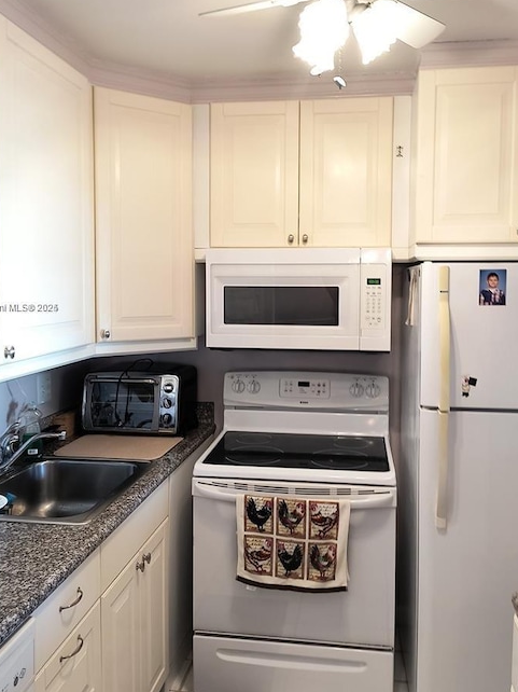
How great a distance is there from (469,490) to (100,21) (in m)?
2.02

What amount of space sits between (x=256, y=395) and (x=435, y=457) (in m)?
0.92

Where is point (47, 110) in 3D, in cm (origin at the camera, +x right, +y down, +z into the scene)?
(-68, -76, 182)

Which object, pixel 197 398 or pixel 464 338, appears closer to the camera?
pixel 464 338

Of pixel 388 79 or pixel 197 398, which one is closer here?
pixel 388 79

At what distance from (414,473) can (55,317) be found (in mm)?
1405

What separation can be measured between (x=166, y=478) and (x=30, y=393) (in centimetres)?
70

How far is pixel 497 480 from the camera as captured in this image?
2.01 meters

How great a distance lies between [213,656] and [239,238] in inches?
64.9

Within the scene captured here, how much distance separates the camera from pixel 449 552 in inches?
80.8

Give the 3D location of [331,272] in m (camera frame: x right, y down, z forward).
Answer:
(0.29, -0.30, 2.29)

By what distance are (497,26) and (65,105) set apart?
149 centimetres

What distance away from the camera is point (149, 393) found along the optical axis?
257cm

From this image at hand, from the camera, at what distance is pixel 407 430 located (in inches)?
94.0

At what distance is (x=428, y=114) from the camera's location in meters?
2.02

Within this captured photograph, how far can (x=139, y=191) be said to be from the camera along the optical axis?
7.53 ft

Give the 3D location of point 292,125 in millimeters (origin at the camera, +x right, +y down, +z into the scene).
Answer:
(139, -917, 2331)

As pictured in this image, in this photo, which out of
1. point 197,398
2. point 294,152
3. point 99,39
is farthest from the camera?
point 197,398

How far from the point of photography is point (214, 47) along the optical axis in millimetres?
2026

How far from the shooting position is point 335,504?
6.89ft

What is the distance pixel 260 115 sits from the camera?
7.70ft

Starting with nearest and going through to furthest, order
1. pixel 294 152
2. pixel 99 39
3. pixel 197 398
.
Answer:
pixel 99 39, pixel 294 152, pixel 197 398

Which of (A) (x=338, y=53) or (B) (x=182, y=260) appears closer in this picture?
(A) (x=338, y=53)
